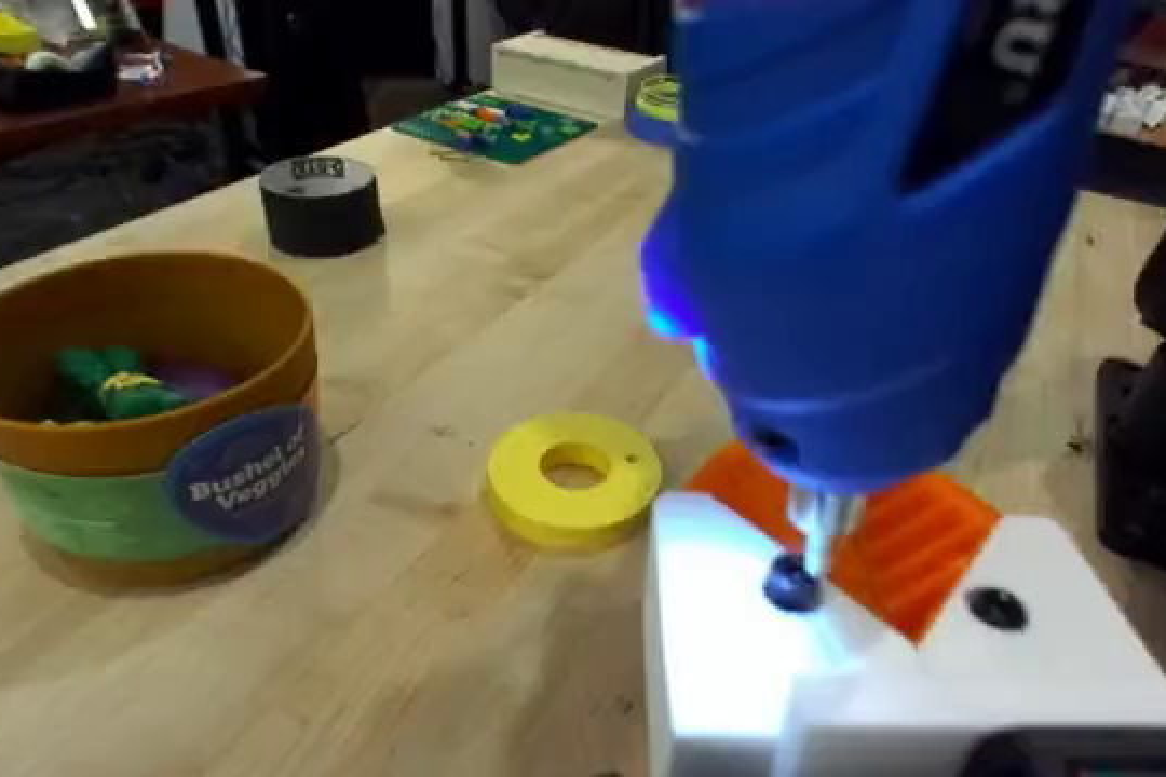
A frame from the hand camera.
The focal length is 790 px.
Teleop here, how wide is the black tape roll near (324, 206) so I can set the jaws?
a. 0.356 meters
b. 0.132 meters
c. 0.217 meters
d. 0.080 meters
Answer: d
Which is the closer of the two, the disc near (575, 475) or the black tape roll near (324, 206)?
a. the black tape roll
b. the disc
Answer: b
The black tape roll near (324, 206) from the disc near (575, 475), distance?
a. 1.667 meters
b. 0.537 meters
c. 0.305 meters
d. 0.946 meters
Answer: c
